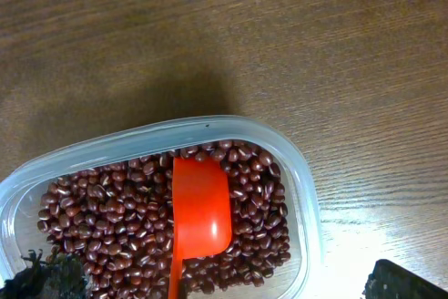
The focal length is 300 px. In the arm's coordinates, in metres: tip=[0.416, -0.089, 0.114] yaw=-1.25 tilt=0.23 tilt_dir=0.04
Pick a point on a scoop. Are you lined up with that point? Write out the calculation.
Scoop: pixel (201, 210)
Where the gripper would land: (223, 208)
Gap right in the picture ≈ -0.011 m
Gap up in the picture ≈ 0.001 m
Picture right, in the arm's axes = (cos(yaw), sin(yaw)) = (cos(-1.25), sin(-1.25)) = (0.315, -0.949)
Picture up, in the arm's axes = (-sin(yaw), cos(yaw)) = (0.949, 0.315)
Move = gap right · picture right + gap up · picture up = -0.011 · (0.315, -0.949) + 0.001 · (0.949, 0.315) = (-0.003, 0.011) m
Target = tip + move = (0.416, -0.089) + (-0.003, 0.011) = (0.413, -0.078) m
Distance to move = √((-0.003)² + 0.011²) = 0.011 m
Lined up (within 0.02 m)? 0.011 < 0.02, so yes
